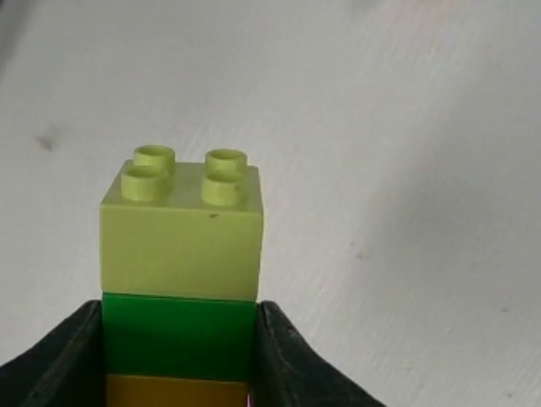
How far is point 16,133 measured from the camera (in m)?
0.335

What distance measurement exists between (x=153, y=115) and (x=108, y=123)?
0.086 feet

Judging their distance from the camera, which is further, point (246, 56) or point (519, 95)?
point (246, 56)

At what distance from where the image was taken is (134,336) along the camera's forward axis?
125mm

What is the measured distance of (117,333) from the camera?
0.125 m

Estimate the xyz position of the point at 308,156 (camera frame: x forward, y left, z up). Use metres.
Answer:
(0.309, -0.018, 0.022)

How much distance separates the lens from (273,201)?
31.2 centimetres

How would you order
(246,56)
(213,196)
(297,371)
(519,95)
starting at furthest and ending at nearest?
(246,56)
(519,95)
(213,196)
(297,371)

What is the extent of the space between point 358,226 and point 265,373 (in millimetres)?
206

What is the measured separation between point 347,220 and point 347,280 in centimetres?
2.9

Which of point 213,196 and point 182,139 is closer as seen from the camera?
point 213,196

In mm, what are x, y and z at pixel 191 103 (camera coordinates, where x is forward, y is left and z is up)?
(319, 41, 51)

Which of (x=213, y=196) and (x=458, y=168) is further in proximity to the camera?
(x=458, y=168)

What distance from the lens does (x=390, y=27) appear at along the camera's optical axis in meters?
0.303

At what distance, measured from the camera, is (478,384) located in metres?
0.296

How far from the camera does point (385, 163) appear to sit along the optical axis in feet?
0.993

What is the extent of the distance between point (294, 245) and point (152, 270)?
0.194 meters

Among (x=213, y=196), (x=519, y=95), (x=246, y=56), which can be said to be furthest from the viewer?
(x=246, y=56)

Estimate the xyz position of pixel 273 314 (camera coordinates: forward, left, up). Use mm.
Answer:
(134, 0, -24)

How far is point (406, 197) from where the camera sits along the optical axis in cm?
30.1

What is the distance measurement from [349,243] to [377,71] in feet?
0.271

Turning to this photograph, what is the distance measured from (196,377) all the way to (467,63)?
22.1 cm

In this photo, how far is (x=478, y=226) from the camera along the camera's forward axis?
0.296 meters
